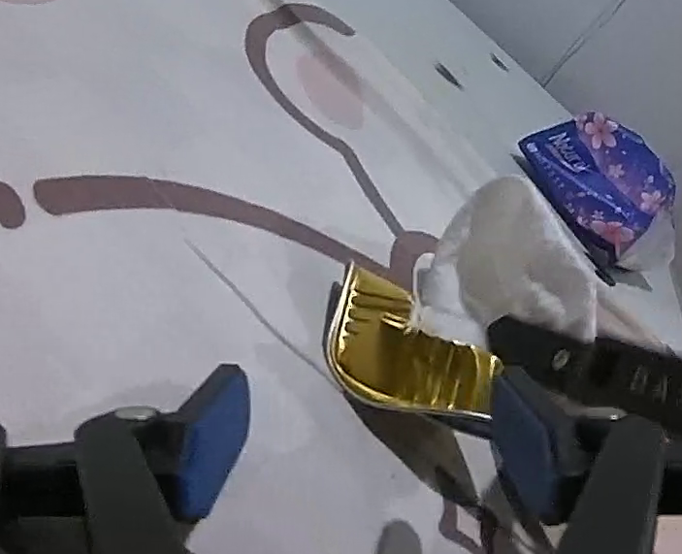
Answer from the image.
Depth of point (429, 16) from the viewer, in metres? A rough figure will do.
0.68 m
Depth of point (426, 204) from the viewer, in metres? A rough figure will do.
0.33 m
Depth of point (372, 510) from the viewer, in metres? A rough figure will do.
0.18 m
